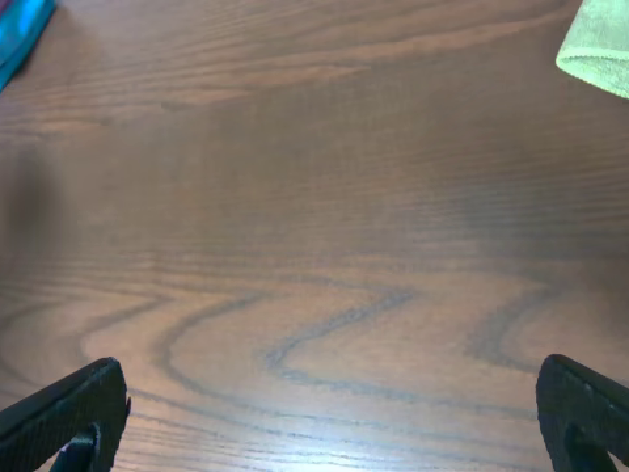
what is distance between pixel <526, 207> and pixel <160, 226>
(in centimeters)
roughly 28.9 cm
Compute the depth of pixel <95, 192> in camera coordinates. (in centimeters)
roughly 41.7 cm
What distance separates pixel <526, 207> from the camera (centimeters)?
roughly 26.1 cm
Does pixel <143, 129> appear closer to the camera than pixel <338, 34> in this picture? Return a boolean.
false
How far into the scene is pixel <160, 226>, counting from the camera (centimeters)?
roughly 37.3 cm
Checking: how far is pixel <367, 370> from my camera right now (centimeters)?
roughly 27.1 cm
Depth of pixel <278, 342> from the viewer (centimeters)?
roughly 30.0 cm
